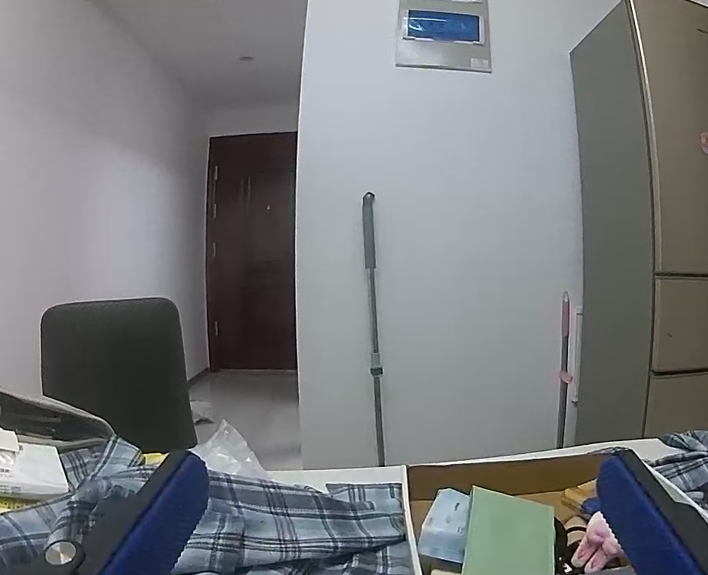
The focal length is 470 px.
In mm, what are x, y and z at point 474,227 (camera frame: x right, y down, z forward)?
(382, -194, 1459)

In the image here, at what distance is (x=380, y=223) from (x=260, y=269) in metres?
2.83

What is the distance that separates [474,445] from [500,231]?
718mm

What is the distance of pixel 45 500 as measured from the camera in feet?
1.08

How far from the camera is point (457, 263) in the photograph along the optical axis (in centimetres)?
146.2

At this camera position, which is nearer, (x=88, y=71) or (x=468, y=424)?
(x=468, y=424)

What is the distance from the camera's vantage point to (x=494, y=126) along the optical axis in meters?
1.45

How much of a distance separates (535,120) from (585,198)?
0.32 metres

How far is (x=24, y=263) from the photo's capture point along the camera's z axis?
168.8cm

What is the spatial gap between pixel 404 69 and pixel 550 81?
518 mm

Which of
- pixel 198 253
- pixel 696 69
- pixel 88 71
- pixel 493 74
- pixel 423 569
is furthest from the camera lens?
pixel 198 253

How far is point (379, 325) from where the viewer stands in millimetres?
1473

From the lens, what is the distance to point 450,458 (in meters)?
1.47

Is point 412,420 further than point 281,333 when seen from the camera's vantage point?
No

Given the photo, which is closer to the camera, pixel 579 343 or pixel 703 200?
pixel 703 200

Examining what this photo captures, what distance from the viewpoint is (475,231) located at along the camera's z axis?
4.789ft

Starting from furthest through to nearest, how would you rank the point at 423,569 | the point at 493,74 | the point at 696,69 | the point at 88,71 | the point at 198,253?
the point at 198,253, the point at 88,71, the point at 493,74, the point at 696,69, the point at 423,569

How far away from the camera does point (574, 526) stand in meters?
0.32

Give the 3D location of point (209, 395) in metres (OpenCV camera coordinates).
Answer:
(-1.148, 0.825, 3.487)

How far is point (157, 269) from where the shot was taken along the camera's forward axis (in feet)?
10.42

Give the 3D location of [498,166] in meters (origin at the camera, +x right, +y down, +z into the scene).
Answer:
(0.467, -0.405, 1.452)

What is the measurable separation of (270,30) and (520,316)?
7.778 ft

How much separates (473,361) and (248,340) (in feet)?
9.93
